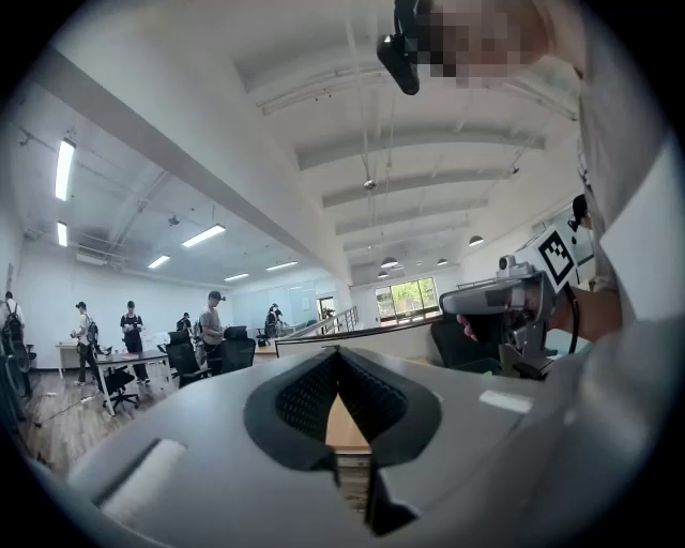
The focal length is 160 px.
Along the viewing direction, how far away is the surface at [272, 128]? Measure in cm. 164.7 centimetres.
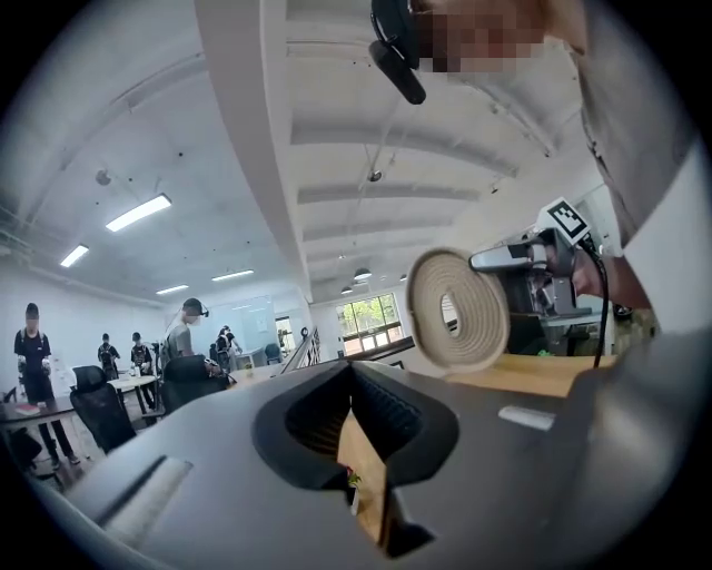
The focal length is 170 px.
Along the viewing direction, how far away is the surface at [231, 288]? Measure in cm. 495.9 centimetres.
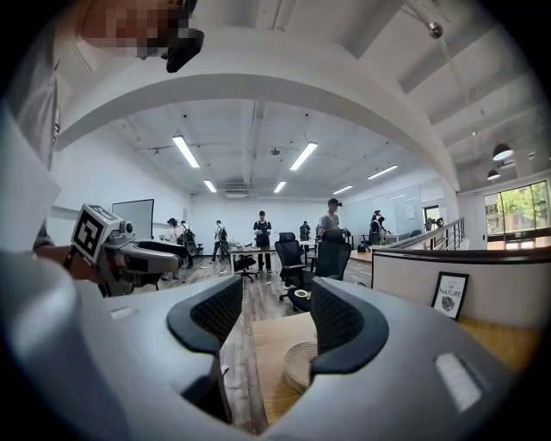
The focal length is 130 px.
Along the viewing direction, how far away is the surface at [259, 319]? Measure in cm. 149.9 centimetres.
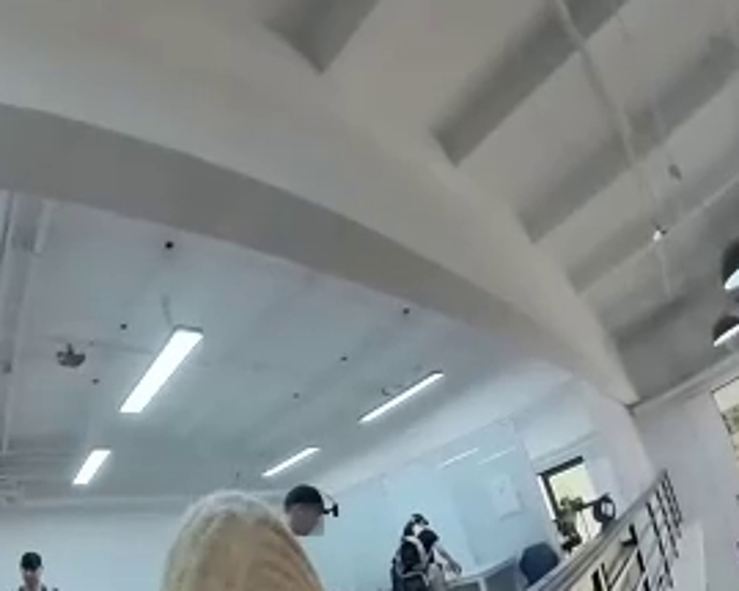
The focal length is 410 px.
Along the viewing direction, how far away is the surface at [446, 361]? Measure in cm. 614.2 centimetres.
